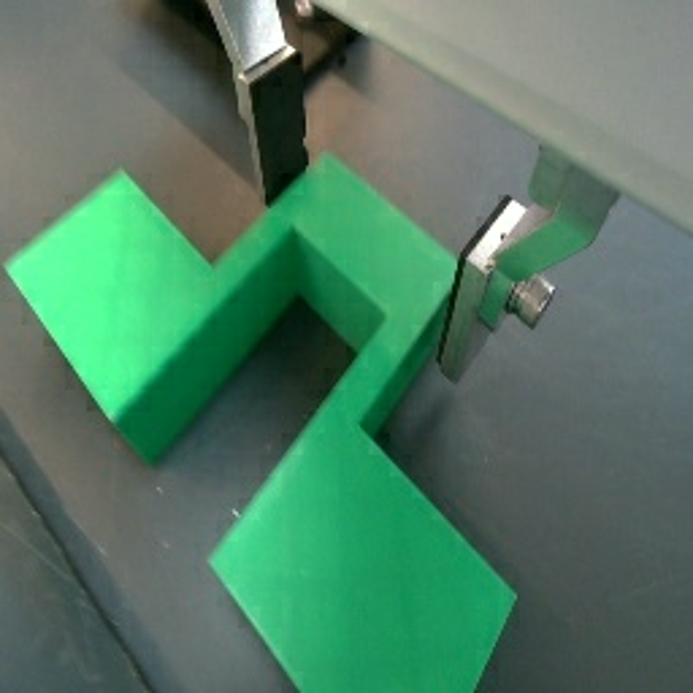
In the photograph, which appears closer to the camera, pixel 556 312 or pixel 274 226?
pixel 274 226

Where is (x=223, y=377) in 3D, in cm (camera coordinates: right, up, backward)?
(-4.1, -0.9, -15.1)

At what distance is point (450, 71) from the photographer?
71 mm

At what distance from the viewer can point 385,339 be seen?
126mm

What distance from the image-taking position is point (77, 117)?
0.675 ft

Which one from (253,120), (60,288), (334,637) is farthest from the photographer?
(253,120)

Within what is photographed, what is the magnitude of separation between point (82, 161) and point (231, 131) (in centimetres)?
6.9

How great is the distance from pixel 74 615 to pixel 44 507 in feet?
0.114

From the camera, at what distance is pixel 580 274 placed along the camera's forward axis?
175 millimetres

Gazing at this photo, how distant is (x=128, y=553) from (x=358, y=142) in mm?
161

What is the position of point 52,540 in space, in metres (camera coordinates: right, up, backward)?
(-0.084, -0.043, -0.123)

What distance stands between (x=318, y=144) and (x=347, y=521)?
0.137 metres

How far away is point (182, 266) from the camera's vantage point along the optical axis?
0.135 m

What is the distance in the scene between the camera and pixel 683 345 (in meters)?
0.163

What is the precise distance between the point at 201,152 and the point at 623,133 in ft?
0.597

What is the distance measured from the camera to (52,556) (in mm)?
121

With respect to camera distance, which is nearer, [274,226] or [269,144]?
[274,226]

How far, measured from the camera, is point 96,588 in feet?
0.413

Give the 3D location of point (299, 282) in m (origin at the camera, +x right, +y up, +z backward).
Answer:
(-0.015, 0.018, -0.163)

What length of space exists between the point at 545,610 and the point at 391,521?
0.174ft

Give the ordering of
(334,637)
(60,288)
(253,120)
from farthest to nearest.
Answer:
(253,120)
(60,288)
(334,637)

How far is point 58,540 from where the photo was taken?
131 millimetres

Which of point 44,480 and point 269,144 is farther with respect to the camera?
point 269,144
